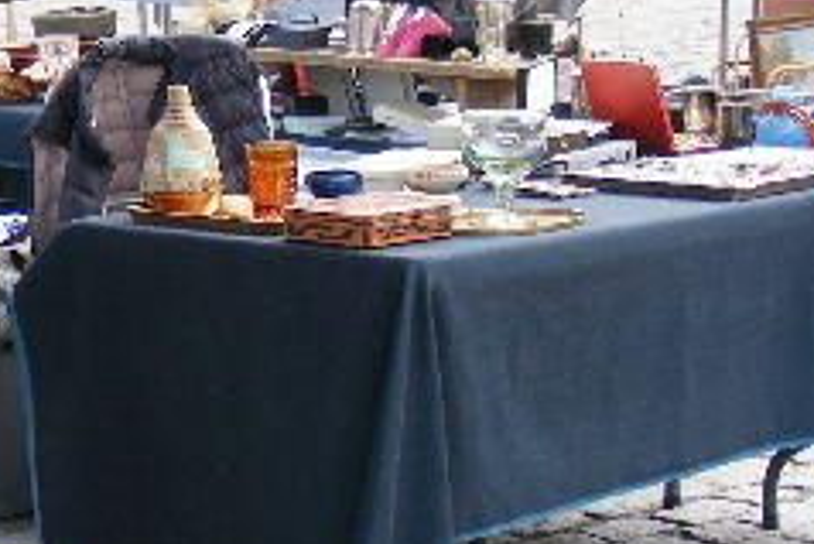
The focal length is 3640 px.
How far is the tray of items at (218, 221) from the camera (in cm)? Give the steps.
Opposite edges: (121, 206), (284, 218)
Physical size ~ 27.0 cm
Size in pixels = sqrt((284 - 121)**2 + (218 - 206)**2) = 163 px
Depth = focal length * physical size / size in pixels = 3640 * 27.0 / 163 = 602.9 cm
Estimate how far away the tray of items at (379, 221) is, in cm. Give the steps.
Opposite edges: (283, 224), (454, 217)
Physical size ~ 27.2 cm
Size in pixels = sqrt((454 - 283)**2 + (224 - 217)**2) = 171 px
Depth = focal length * physical size / size in pixels = 3640 * 27.2 / 171 = 579.0 cm
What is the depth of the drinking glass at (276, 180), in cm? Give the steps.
Opposite edges: (272, 140), (272, 220)
Physical size ~ 13.3 cm
Size in pixels = 220 - 140 = 80 px
Depth = focal length * physical size / size in pixels = 3640 * 13.3 / 80 = 605.1 cm
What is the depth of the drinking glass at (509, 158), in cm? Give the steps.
Opposite edges: (507, 109), (508, 219)
Physical size ~ 18.8 cm
Size in pixels = sqrt((508 - 507)**2 + (219 - 109)**2) = 110 px
Depth = focal length * physical size / size in pixels = 3640 * 18.8 / 110 = 622.1 cm
